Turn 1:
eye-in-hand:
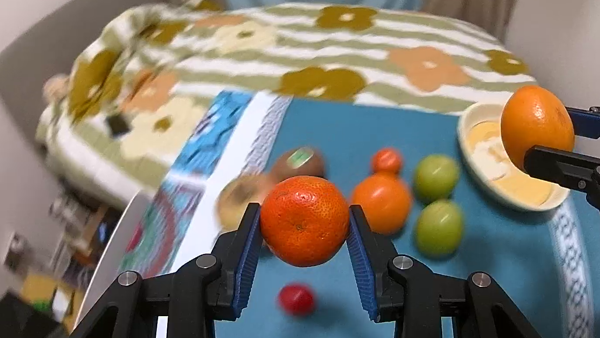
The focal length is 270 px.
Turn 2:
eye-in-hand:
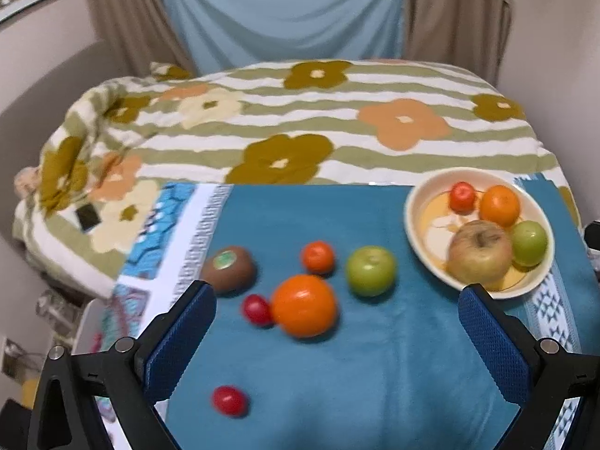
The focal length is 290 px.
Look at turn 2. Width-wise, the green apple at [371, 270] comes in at 5.0 cm.
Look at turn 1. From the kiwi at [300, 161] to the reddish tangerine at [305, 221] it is 19.6 cm.
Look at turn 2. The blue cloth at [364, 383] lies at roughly 22.9 cm from the camera.
